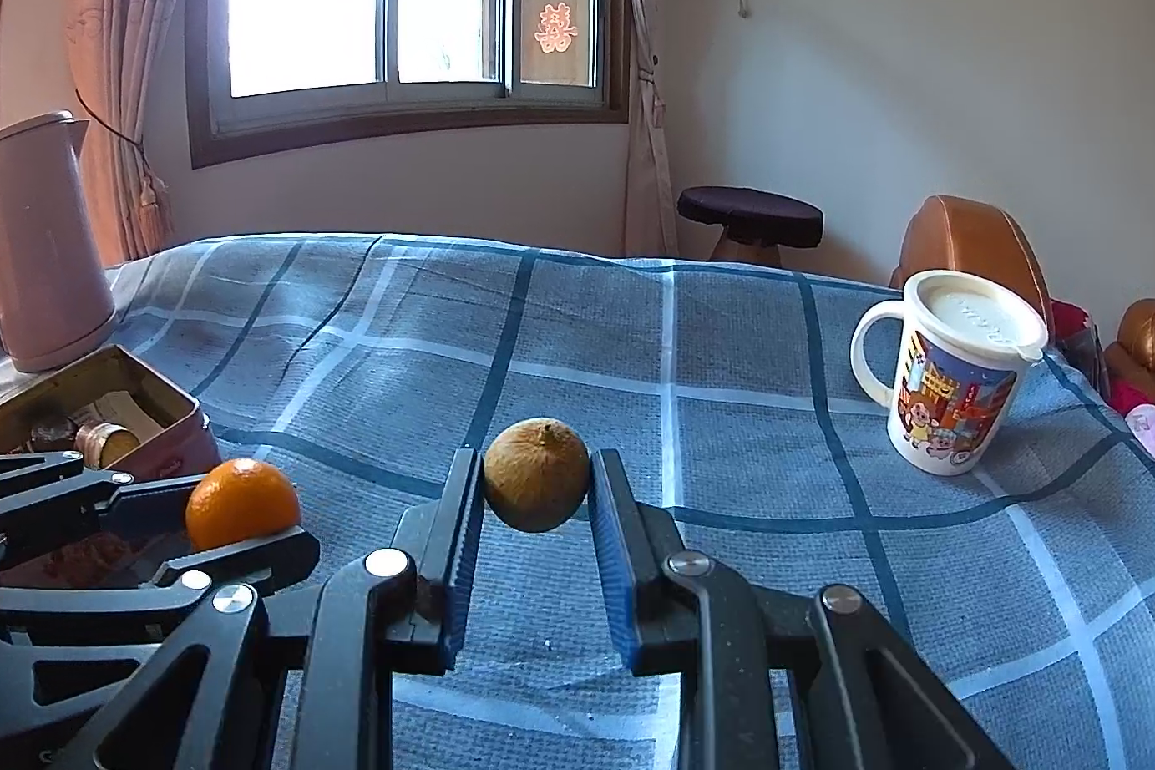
For the brown fruit, is its width over 1.3 cm?

yes

